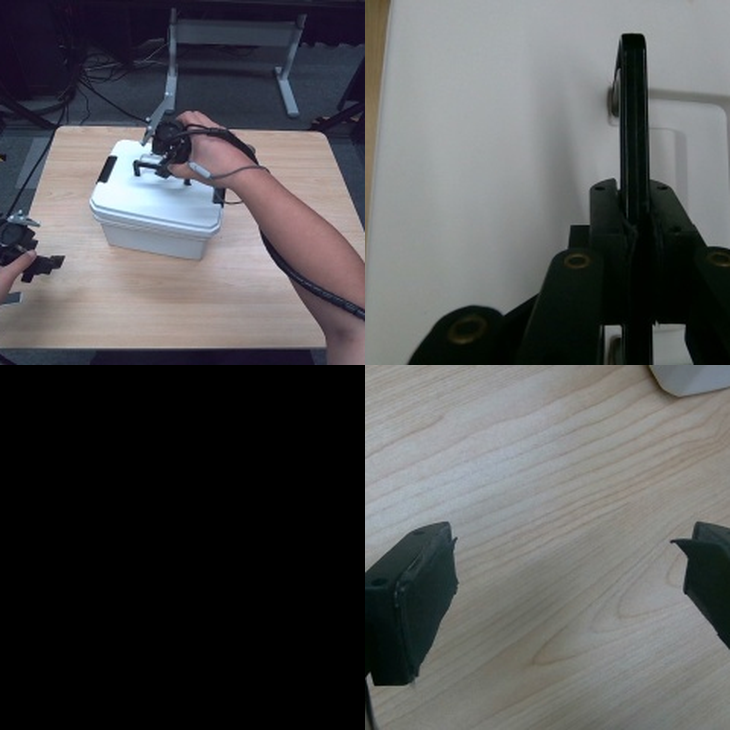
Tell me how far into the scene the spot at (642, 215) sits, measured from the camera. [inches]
3.3
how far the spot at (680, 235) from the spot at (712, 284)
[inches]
0.6
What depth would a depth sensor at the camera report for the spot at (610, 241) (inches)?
3.0
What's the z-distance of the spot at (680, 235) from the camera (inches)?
2.9
